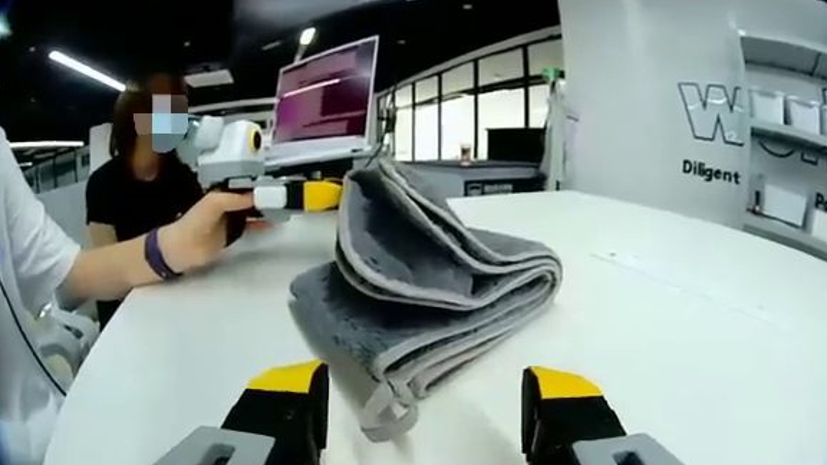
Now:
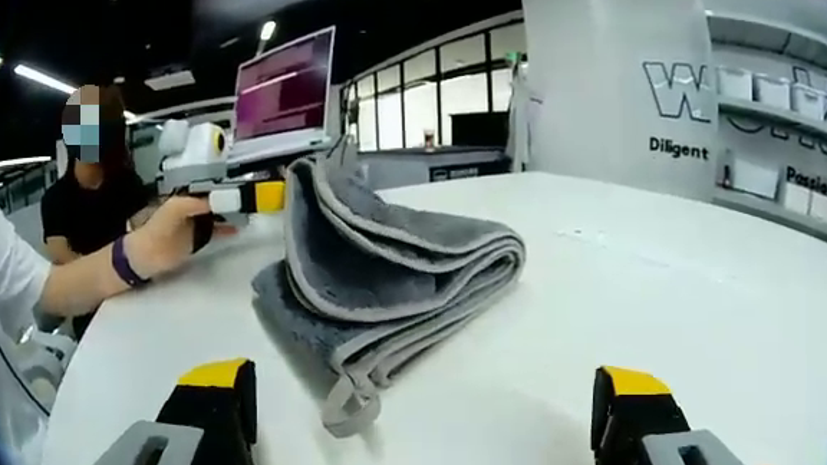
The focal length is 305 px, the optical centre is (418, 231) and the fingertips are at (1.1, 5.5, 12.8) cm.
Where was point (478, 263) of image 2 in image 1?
[517, 278]
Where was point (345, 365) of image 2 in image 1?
[386, 372]
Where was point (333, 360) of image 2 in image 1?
[375, 367]
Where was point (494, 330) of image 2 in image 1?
[528, 350]
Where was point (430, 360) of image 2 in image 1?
[465, 376]
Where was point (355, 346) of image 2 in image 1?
[397, 354]
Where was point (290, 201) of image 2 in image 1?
[347, 199]
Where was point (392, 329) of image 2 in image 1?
[434, 339]
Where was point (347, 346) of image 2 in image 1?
[390, 353]
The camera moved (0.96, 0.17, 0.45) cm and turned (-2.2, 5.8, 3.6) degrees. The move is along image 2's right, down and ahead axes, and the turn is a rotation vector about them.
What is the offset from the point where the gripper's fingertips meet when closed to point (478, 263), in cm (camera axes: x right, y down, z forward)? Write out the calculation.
Same point in image 1: (517, 278)
Lens distortion: small
Without the rotation = (517, 278) rotated by (2.2, -5.8, -3.6) degrees = (486, 260)
Shift in x = 486 − 478 = 8 px, too small to triangulate
Depth by eye ≈ 21.0 cm
Right of the camera = (x − centre x) × depth / focal length = (478 − 418) × 21.0 / 305 = 4.1 cm
Down from the camera = (y − centre y) × depth / focal length = (263 − 231) × 21.0 / 305 = 2.2 cm
Offset = (right, down, depth) − fingertips = (4.1, 2.2, 21.0) − (1.1, 5.5, 12.8) = (3.0, -3.3, 8.2) cm
Would closing now pinch that exact spot? no
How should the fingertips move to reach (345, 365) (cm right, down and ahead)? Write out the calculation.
Same point in image 1: (386, 372)
Lens distortion: too large to triangulate
Depth by eye ≈ 13.8 cm
Right of the camera ≈ -3.6 cm
Down from the camera ≈ 6.7 cm
Offset = (right, down, depth) − fingertips = (-3.6, 6.7, 13.8) − (1.1, 5.5, 12.8) = (-4.7, 1.2, 1.0) cm
Would closing now pinch that exact spot? maybe
